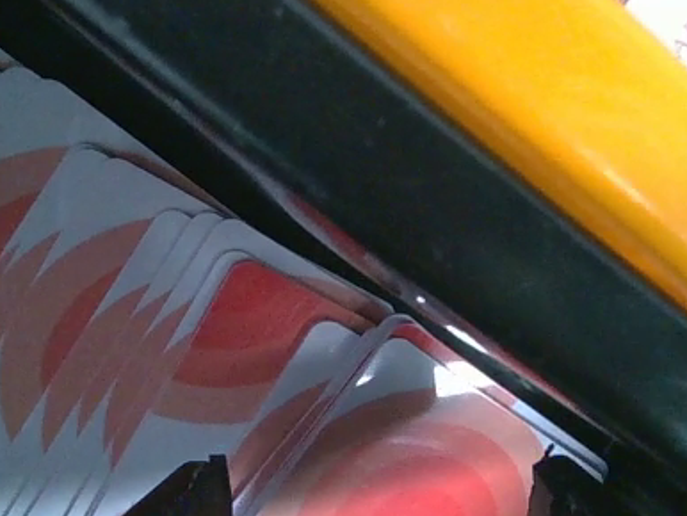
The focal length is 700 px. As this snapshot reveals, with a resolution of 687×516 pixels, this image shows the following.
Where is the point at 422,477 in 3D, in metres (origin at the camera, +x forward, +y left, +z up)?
(0.117, -0.013, -0.037)

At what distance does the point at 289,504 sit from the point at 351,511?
10mm

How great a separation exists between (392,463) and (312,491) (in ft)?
0.045

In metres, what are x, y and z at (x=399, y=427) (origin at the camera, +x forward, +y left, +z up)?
(0.114, -0.009, -0.028)

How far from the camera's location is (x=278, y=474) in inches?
4.46

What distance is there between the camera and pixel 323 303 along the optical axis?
0.110 m

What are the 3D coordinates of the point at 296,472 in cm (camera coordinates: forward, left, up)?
(11.4, 0.8, -3.5)

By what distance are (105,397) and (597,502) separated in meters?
0.073

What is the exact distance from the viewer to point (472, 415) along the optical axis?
0.116 meters

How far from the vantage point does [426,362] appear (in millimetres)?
113

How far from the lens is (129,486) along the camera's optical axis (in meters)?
0.112

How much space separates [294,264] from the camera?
0.109m

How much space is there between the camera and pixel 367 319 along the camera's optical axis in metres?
0.111

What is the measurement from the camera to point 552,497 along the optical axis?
8.6cm

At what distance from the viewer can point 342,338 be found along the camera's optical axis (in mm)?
111
